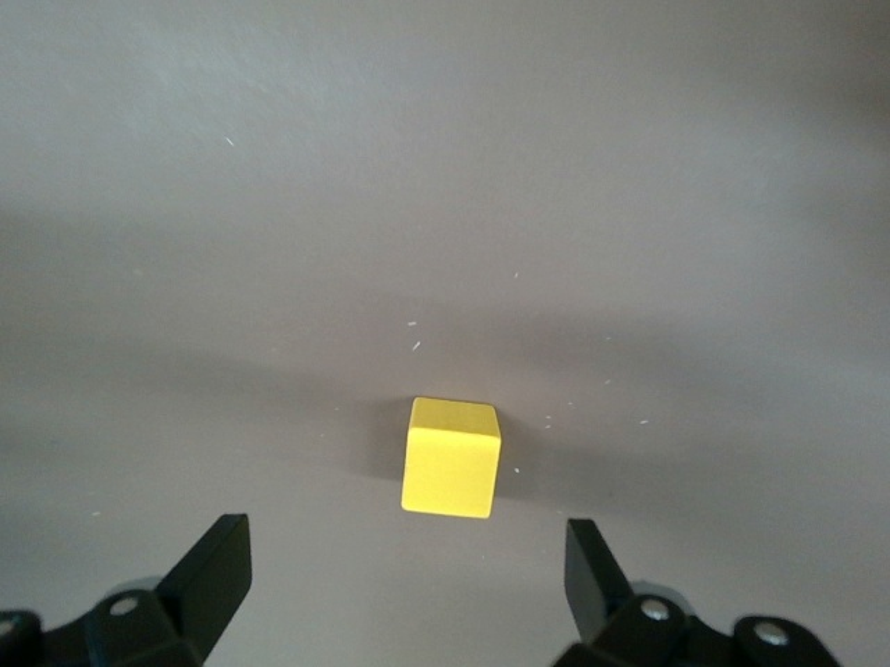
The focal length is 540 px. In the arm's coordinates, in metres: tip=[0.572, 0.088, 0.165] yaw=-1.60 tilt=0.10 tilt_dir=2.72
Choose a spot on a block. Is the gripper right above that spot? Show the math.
Block: at (451, 456)
Spot straight below the gripper: (438, 375)
Gap right in the picture ≈ 0.009 m
Gap up in the picture ≈ -0.033 m
Picture right, in the arm's axes = (cos(yaw), sin(yaw)) = (cos(-1.60), sin(-1.60)) = (-0.029, -1.000)
Picture up, in the arm's axes = (-sin(yaw), cos(yaw)) = (1.000, -0.029)
Move = gap right × picture right + gap up × picture up = 0.009 × (-0.029, -1.000) + (-0.033) × (1.000, -0.029) = (-0.033, -0.008) m
Goal = tip + move = (0.572, 0.088) + (-0.033, -0.008) = (0.539, 0.080) m
Distance to move = √((-0.033)² + (-0.008)²) = 0.034 m
Lined up (within 0.02 m)? 0.034 ≥ 0.02, so no
